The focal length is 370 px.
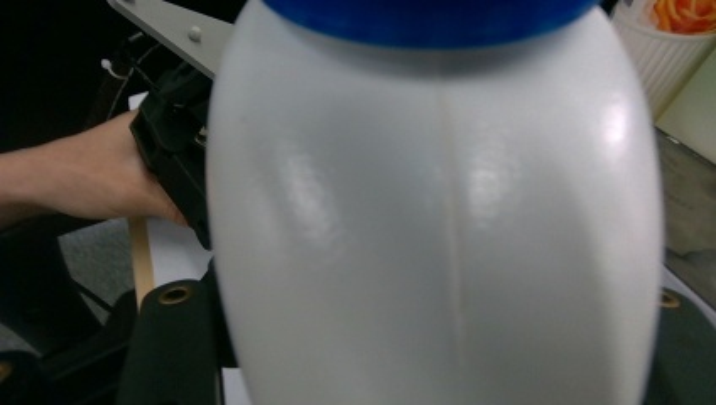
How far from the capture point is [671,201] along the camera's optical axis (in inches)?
8.63

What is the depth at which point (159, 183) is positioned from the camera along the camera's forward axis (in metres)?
0.215

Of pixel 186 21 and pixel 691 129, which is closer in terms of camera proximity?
pixel 186 21

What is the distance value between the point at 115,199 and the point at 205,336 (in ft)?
0.651

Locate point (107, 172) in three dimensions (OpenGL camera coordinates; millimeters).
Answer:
(-150, 17, -219)

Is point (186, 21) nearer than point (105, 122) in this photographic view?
Yes

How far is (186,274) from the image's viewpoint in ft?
0.823

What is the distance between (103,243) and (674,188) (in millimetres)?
1368

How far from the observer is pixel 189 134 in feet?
0.658

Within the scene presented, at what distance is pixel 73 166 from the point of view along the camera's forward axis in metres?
0.219

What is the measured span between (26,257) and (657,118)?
49.8 centimetres

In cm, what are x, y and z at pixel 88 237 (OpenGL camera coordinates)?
(-86.0, -11.3, -116.6)

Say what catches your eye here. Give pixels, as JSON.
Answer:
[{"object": "bottle", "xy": [431, 220]}]

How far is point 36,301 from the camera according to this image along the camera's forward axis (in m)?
0.359

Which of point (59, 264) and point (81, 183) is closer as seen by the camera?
point (81, 183)

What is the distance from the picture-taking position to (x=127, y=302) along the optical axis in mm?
323

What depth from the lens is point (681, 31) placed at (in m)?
0.194

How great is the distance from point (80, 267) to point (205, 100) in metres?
1.213
